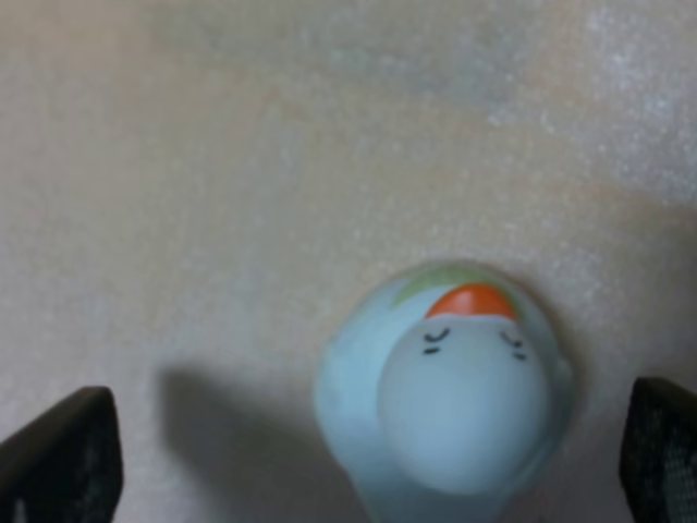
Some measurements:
[request] What's the range from the camera to the surface at [205, 508]? Use m. Leave out the unit.
[reply] 0.145
[request] Which has the lower depth value, the surface at [229, 501] or the surface at [204, 189]?
[reply] surface at [204, 189]
[request] how far the surface at [205, 508] from the surface at [229, 501]
Use m. Leave out the unit.
[reply] 0.006
